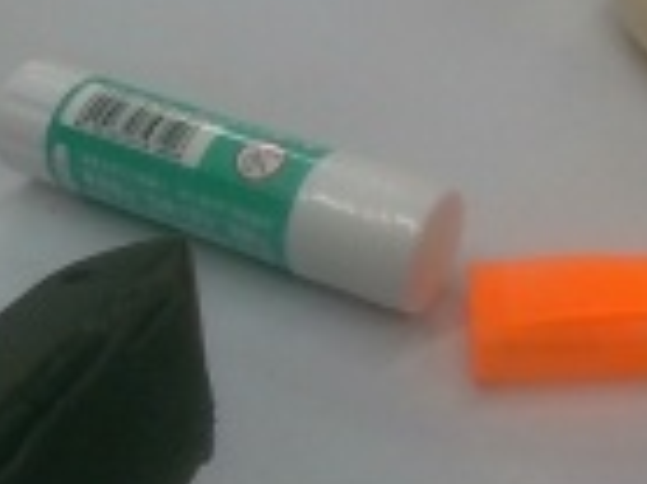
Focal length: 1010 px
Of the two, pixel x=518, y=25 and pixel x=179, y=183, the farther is pixel x=518, y=25.
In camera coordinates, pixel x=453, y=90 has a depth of 25.3 centimetres.
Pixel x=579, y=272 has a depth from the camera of 18.5 centimetres.
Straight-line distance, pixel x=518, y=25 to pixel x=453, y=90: 3.6 centimetres.
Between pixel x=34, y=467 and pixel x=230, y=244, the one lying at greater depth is pixel x=230, y=244.
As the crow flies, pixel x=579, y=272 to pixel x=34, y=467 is 13.1 centimetres.
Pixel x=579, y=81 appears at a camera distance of 25.2 centimetres.
